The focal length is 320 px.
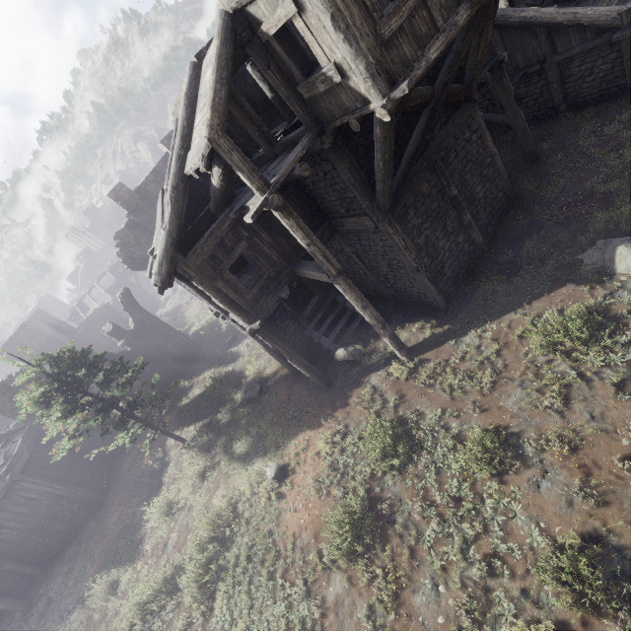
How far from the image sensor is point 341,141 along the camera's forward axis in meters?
8.05

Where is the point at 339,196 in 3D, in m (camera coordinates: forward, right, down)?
(9.70, 0.74, -3.65)

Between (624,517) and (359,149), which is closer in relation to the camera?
(624,517)

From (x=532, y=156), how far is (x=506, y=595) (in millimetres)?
14379

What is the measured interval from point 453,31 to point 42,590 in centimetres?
2977

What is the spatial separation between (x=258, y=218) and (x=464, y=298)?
7556 mm

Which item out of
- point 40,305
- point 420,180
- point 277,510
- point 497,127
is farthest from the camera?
point 40,305

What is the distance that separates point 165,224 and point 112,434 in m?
20.0

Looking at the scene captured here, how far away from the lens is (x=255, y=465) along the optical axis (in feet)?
42.2

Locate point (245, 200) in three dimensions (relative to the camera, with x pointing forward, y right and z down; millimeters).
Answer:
(8648, -1905, -3149)

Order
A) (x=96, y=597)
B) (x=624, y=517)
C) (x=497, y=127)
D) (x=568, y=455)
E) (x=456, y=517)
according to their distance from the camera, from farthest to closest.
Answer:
(x=497, y=127) > (x=96, y=597) > (x=456, y=517) > (x=568, y=455) > (x=624, y=517)

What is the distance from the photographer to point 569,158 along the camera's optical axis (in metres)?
11.7

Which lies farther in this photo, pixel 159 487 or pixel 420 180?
pixel 159 487

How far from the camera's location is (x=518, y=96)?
48.1 ft

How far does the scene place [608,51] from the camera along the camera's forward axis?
1169 cm

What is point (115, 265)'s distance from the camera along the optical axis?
1982 inches

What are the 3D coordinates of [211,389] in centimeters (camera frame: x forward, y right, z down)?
(1925, -635, 454)

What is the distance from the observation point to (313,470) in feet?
35.7

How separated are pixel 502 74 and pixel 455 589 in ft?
49.3

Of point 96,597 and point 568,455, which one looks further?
point 96,597

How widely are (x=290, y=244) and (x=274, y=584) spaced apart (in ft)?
34.1

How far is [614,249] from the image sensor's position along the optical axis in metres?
8.00

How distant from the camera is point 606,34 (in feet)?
37.1
